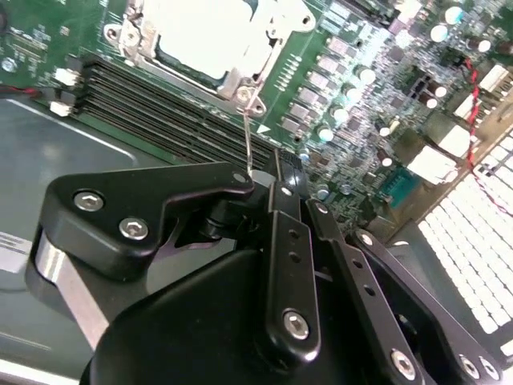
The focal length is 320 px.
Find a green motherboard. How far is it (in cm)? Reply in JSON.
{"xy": [357, 86], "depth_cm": 18.3}
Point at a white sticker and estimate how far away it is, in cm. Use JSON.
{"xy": [14, 249], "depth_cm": 12.5}
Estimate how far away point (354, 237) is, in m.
0.120
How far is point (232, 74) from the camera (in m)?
0.178
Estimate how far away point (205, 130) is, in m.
0.202
